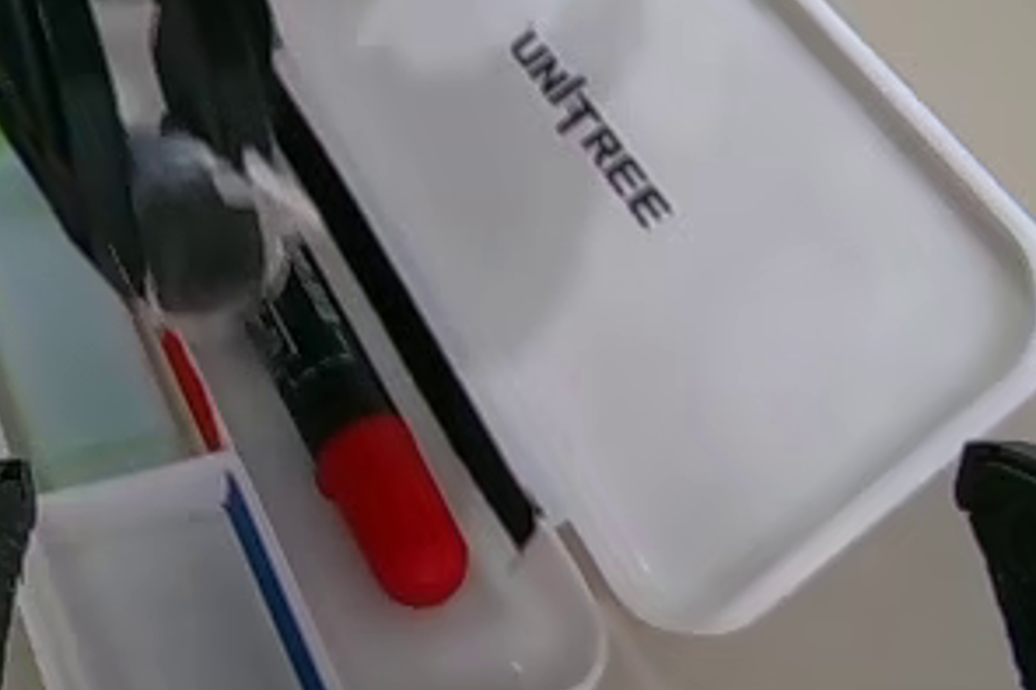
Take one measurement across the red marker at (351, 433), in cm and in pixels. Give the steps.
True size: about 1.6 cm
Edge pixels: (313, 455), (392, 410)
Size in pixels = sqrt((392 - 313)^2 + (455 - 410)^2) = 91 px
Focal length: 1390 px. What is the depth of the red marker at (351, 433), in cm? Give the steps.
Distance = focal length * true size / size in pixels = 1390 * 1.6 / 91 = 24.4 cm
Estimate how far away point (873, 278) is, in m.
0.208
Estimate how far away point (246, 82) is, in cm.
21.1
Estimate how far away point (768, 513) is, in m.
0.219
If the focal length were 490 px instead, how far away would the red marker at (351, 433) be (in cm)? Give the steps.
Distance = focal length * true size / size in pixels = 490 * 1.6 / 91 = 8.6 cm
